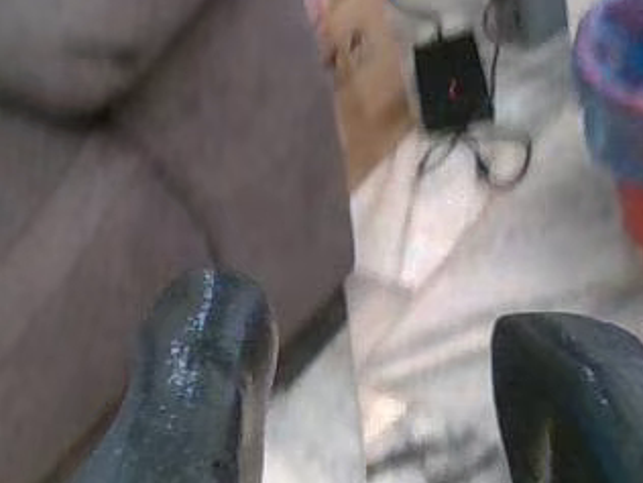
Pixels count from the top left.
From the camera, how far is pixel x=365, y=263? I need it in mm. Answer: 1043 millimeters
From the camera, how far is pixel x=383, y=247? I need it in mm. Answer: 1055 millimeters
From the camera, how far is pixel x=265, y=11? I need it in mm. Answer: 722 millimeters
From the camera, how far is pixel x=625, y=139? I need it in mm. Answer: 750 millimeters
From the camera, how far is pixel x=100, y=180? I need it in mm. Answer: 642 millimeters
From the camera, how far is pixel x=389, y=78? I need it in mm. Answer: 1142 millimeters
